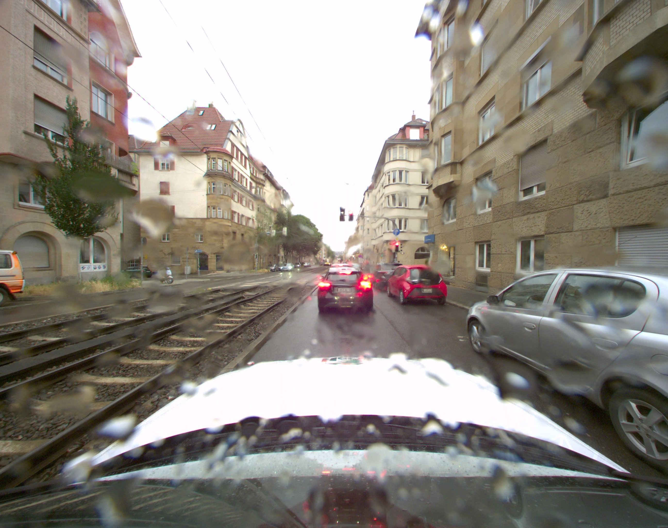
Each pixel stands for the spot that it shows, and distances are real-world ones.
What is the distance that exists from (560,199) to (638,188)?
2037mm

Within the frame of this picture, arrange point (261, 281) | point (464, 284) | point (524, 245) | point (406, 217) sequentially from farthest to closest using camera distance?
point (406, 217) > point (261, 281) > point (464, 284) > point (524, 245)

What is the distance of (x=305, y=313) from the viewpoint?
7536mm

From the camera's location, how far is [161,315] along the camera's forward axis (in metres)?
7.46

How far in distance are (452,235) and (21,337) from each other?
56.2ft

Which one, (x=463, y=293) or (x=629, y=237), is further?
(x=463, y=293)

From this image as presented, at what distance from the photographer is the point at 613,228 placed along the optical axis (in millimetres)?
6292

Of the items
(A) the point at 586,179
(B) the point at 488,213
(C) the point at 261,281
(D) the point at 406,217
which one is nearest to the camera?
(A) the point at 586,179

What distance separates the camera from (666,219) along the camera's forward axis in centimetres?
520

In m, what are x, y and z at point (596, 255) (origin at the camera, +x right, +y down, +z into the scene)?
(6.80, -0.18, 6.59)

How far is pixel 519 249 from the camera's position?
31.8ft

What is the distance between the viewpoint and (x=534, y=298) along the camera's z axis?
10.7ft

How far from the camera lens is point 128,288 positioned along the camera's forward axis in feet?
44.8

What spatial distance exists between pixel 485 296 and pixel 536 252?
23.1 ft

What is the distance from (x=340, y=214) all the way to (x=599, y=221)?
17099 millimetres

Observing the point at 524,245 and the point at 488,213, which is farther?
the point at 488,213

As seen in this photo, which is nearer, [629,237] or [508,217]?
[629,237]

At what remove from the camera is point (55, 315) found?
6.72m

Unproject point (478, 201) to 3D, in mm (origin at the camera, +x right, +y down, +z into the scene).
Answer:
(6986, -3016, 12522)

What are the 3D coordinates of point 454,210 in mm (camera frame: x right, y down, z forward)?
(7635, -3372, 16482)

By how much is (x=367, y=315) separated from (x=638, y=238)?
21.8 feet

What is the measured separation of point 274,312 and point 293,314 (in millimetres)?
924

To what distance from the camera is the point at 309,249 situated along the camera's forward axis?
7806 centimetres
